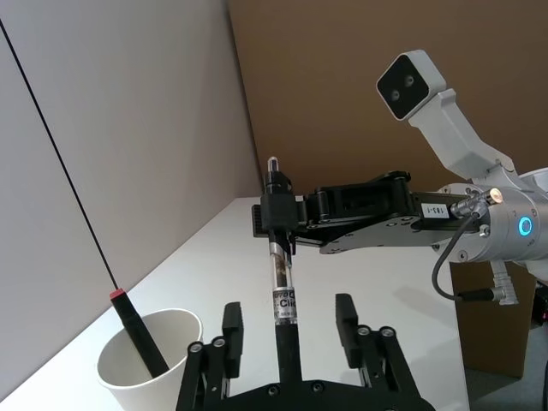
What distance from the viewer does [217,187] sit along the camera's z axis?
844 mm

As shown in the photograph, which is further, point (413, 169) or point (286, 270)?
point (413, 169)

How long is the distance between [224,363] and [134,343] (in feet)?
0.625

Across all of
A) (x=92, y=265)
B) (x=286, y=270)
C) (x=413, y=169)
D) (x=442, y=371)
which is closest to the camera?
(x=286, y=270)

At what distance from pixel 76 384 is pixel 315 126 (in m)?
0.716

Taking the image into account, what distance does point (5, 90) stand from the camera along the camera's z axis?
1.355 ft

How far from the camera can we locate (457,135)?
272 mm

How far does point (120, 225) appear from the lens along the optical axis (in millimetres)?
575

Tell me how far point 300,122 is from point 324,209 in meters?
0.745

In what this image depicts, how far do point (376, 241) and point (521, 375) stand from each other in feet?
3.562

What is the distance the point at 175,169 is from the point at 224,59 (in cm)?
34.4

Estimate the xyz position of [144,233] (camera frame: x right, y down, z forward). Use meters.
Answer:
(-0.243, 0.060, 0.624)

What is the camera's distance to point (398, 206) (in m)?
0.176

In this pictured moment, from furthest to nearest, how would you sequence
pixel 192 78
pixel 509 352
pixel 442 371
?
pixel 509 352 → pixel 192 78 → pixel 442 371

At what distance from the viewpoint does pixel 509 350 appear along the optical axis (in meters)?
0.938

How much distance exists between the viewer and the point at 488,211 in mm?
220

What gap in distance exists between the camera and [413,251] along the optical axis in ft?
1.845

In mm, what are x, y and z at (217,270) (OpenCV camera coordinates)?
(-104, 123, 602)

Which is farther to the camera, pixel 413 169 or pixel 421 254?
pixel 413 169

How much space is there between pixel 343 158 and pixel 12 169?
692 millimetres

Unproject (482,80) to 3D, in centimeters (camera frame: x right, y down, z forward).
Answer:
(43.5, -25.3, 70.2)

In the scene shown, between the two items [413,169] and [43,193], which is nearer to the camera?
[43,193]

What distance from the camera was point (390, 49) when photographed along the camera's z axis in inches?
29.03
